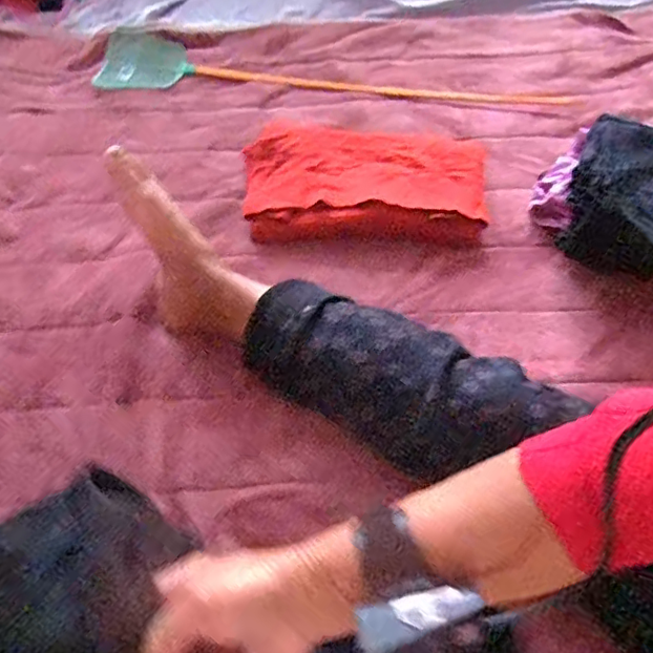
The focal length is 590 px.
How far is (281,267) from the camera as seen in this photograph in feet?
2.446

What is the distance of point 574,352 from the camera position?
26.91 inches

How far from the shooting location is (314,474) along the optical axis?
1.933ft

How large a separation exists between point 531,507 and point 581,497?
28mm

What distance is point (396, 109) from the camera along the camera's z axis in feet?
2.973

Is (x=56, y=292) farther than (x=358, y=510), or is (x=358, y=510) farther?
(x=56, y=292)

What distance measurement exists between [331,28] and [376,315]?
601mm

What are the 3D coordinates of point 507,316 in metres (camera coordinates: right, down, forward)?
(0.218, -0.012, 0.708)

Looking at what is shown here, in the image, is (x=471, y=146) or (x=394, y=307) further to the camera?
(x=471, y=146)

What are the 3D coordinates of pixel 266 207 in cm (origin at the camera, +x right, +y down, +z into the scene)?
(-8.0, -15.7, 77.5)

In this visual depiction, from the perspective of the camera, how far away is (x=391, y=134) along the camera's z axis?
0.857 metres

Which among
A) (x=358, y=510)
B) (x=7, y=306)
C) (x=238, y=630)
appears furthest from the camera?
(x=7, y=306)

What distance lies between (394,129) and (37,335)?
562mm

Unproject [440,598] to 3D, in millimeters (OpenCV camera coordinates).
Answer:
(63, 150, 325)

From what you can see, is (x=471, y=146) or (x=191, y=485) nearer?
(x=191, y=485)

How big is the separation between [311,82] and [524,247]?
44.1 centimetres

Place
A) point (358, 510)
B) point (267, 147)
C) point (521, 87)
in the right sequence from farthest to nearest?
point (521, 87) → point (267, 147) → point (358, 510)

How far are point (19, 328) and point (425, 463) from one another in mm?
491

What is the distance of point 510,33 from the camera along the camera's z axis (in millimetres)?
987

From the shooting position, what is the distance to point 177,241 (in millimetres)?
639

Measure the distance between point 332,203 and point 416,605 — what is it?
1.786 feet

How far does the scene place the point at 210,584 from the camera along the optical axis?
0.345 m

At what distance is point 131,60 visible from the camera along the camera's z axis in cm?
95.6
